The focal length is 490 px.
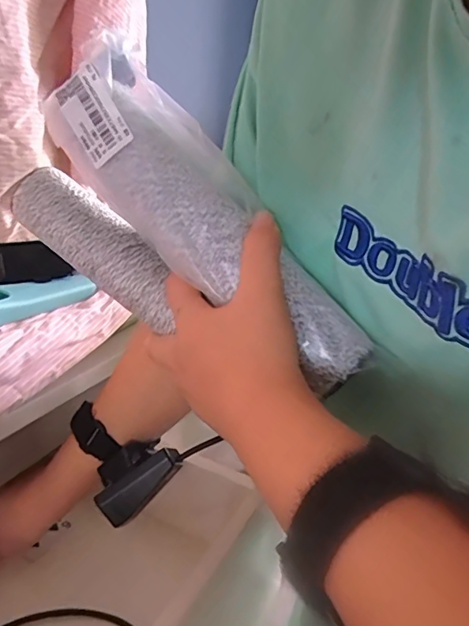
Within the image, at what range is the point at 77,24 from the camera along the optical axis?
482 millimetres

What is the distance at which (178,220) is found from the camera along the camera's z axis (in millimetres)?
277

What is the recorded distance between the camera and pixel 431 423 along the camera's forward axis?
259mm

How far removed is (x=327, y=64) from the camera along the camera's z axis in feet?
0.83

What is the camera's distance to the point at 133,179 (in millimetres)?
282

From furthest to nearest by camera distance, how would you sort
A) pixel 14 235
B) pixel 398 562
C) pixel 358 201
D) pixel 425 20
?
pixel 14 235, pixel 358 201, pixel 425 20, pixel 398 562

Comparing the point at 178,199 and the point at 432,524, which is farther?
the point at 178,199

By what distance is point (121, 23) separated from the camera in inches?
19.82

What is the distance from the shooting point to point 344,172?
259 millimetres

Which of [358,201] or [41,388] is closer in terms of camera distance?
[358,201]

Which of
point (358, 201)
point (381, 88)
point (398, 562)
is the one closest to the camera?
point (398, 562)

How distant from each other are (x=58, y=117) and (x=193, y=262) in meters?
0.12

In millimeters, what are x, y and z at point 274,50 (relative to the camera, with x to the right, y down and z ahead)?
(22, -146, 272)

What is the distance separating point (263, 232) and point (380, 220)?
0.06 metres

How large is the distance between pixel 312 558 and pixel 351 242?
160 millimetres

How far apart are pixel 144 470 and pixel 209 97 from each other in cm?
118.1

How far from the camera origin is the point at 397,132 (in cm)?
22.5

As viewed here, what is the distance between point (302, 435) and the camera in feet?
0.62

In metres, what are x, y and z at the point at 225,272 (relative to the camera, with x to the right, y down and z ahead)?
(-0.005, -0.023, 0.272)

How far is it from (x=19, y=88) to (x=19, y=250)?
14.5 centimetres

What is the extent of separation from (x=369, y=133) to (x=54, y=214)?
20.6cm

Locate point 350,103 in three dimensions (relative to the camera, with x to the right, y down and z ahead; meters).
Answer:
(0.058, -0.105, 0.248)

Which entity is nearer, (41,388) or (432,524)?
(432,524)
